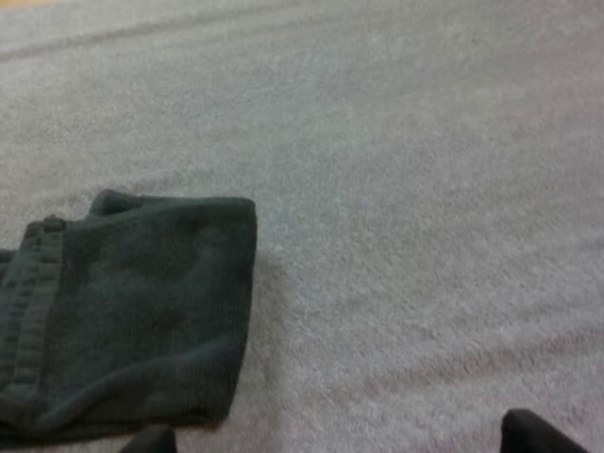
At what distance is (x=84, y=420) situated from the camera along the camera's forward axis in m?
0.318

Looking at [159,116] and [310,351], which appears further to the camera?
[159,116]

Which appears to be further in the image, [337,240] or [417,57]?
[417,57]

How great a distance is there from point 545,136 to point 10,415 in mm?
425

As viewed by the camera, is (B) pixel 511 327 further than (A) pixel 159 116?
No

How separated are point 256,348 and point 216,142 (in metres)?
0.186

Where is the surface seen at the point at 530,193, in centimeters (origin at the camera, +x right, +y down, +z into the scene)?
(16.3, -3.2, 43.7)

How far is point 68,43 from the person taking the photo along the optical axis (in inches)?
21.06

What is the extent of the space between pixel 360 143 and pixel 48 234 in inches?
9.46

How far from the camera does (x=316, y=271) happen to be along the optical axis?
39.4 centimetres

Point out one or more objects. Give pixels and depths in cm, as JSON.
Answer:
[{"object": "towel", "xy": [123, 311], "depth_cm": 33.8}]

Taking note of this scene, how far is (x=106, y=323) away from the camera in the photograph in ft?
1.098

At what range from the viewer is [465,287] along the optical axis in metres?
0.387

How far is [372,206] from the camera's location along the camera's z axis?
1.405 ft

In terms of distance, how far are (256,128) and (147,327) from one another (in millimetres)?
205

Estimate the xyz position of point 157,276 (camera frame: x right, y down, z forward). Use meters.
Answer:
(-0.097, 0.025, 0.354)

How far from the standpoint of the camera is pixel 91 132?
46.9cm

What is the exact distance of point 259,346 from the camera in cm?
36.1
